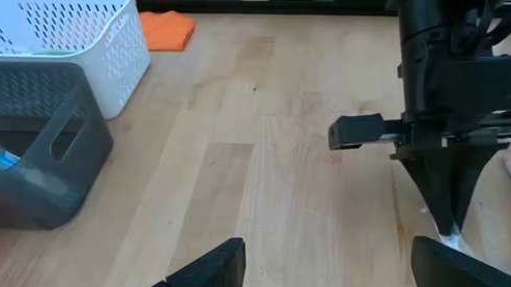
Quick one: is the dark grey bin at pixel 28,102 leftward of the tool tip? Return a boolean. true
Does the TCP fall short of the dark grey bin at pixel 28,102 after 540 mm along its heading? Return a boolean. false
